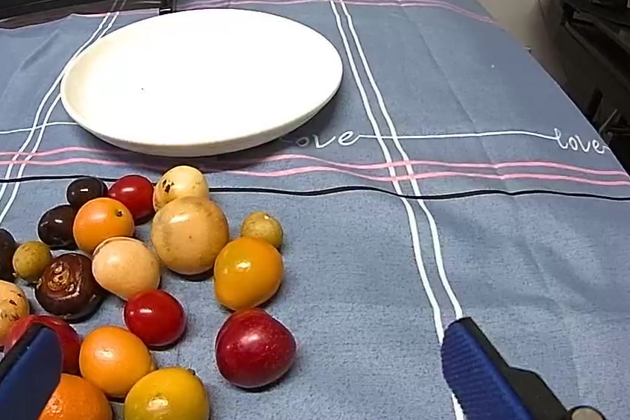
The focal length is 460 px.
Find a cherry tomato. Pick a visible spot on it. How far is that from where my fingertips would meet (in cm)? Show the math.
Where the fingertips would meet: pixel (257, 319), depth ≈ 12.9 cm
Cherry tomato: pixel (154, 317), depth ≈ 22.4 cm
Ahead = object depth − fingertip depth = 22.4 − 12.9 = 9.5 cm
Right of the fingertips ≈ -5.2 cm
Down from the fingertips ≈ 2.7 cm
Total distance = √(ahead² + right² + down²) = √(9.5² + (-5.2)² + 2.7²) = 11.2 cm
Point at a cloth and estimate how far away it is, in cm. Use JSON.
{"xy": [520, 244], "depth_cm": 27.0}
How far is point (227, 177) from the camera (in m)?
0.33
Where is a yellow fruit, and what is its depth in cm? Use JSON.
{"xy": [166, 409], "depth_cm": 17.9}
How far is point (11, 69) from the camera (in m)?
0.47
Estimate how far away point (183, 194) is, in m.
0.28
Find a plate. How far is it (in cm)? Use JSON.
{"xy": [200, 90], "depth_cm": 41.5}
